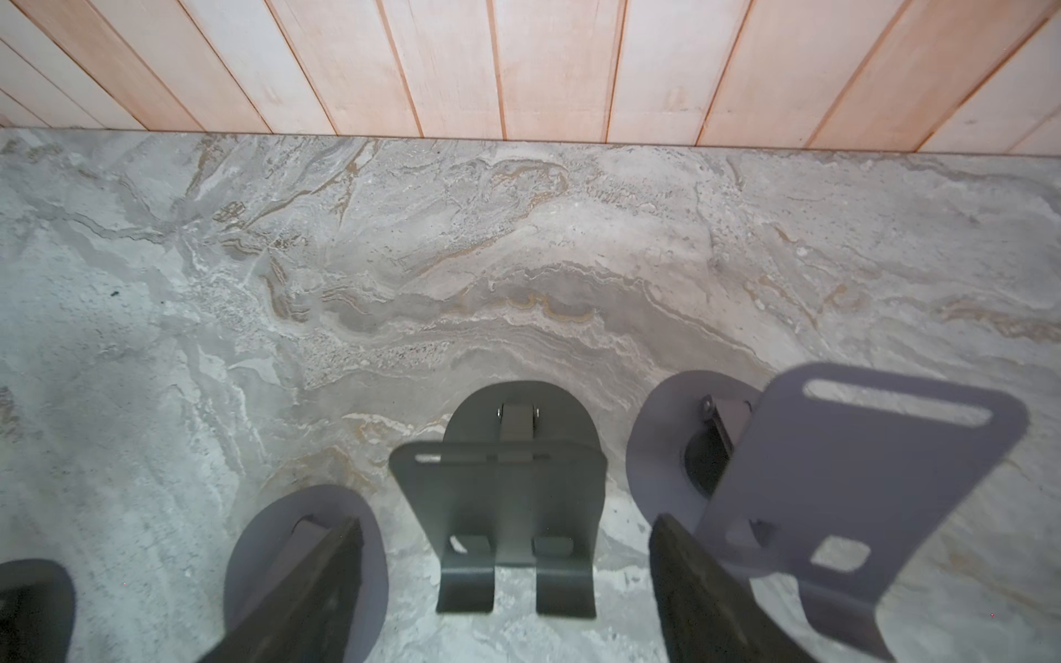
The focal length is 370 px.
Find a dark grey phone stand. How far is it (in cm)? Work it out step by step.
Position in the image: (503, 489)
Edge pixels: (403, 493), (603, 501)
Span in the image = √((603 - 403)² + (501 - 493)²) = 200 px
Real span ≈ 5.6 cm
Distance from the camera = focal length · real span / span in the image = 370 · 5.6 / 200 = 10.4 cm
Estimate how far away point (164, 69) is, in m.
0.287
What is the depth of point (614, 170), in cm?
24.5
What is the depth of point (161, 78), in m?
0.294
